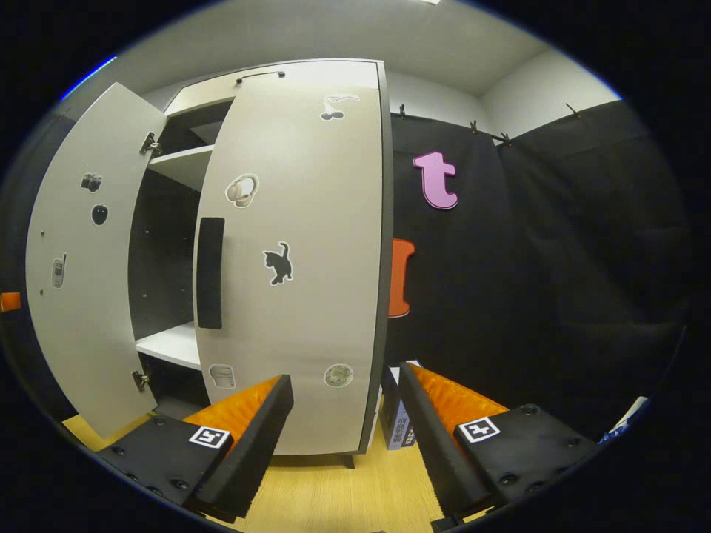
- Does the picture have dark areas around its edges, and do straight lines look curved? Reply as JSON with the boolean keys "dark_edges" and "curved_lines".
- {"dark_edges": true, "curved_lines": true}
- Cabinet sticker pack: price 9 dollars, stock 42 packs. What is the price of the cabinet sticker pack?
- The cabinet sticker pack costs 9 dollars.
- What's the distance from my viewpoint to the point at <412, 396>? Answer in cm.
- 10.7 cm
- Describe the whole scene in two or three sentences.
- A tall, pale cabinet decorated with stickers stands on a light wood-look floor, with its left door open to show shelves inside. Black fabric hangs beside it with large coloured letter shapes on it. Two gripper fingers with orange parts and square markers reach in from the bottom of the view.
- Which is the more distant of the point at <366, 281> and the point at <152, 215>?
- The point at <152, 215>
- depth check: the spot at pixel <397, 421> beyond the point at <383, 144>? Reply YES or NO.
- YES
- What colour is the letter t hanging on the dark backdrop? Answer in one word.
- Pink
